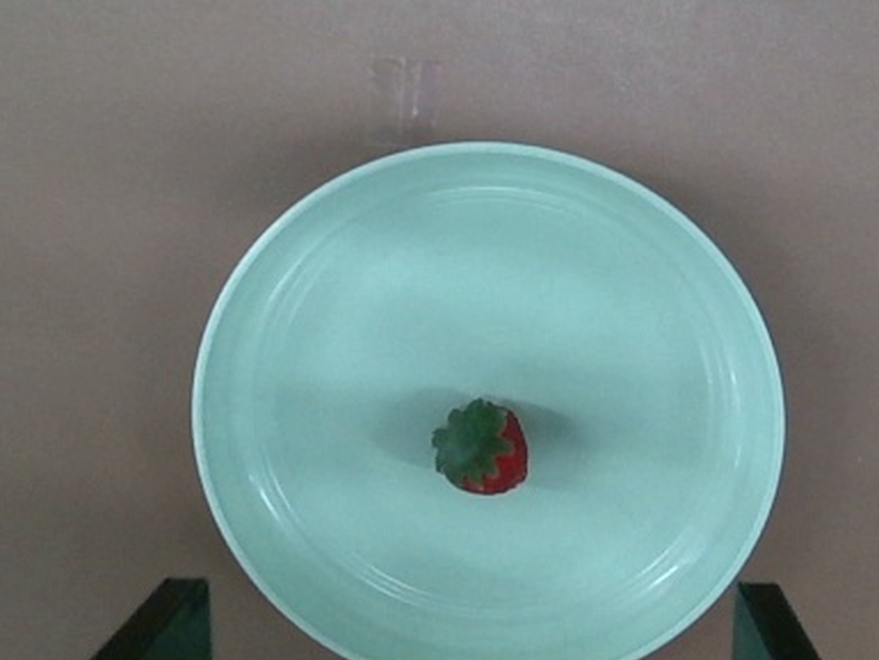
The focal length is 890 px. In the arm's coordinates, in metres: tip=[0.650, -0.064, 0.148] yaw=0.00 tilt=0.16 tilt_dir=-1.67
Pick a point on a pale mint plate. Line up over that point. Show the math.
Pale mint plate: pixel (514, 277)
Where the gripper would land: (506, 341)
Gap right in the picture: about 0.003 m
Gap up in the picture: about 0.022 m
Picture right, in the arm's axes = (cos(yaw), sin(yaw)) = (cos(0.00), sin(0.00)) = (1.000, 0.000)
Picture up, in the arm's axes = (-sin(yaw), cos(yaw)) = (0.000, 1.000)
Move = gap right * picture right + gap up * picture up = 0.003 * (1.000, 0.000) + 0.022 * (0.000, 1.000) = (0.003, 0.022) m
New position = tip + move = (0.650, -0.064) + (0.003, 0.022) = (0.653, -0.042) m
Distance to move = sqrt(0.003^2 + 0.022^2) = 0.022 m
Lined up already (within 0.02 m)? 0.022 >= 0.02, so no
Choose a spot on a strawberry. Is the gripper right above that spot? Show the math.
Strawberry: pixel (480, 448)
Where the gripper would land: (506, 341)
Gap right in the picture: about -0.009 m
Gap up in the picture: about -0.030 m
Picture right, in the arm's axes = (cos(yaw), sin(yaw)) = (cos(0.00), sin(0.00)) = (1.000, 0.000)
Picture up, in the arm's axes = (-sin(yaw), cos(yaw)) = (0.000, 1.000)
Move = gap right * picture right + gap up * picture up = -0.009 * (1.000, 0.000) + (-0.030) * (0.000, 1.000) = (-0.009, -0.030) m
New position = tip + move = (0.650, -0.064) + (-0.009, -0.030) = (0.641, -0.094) m
Distance to move = sqrt((-0.009)^2 + (-0.030)^2) = 0.031 m
Lined up (within 0.02 m)? 0.031 >= 0.02, so no
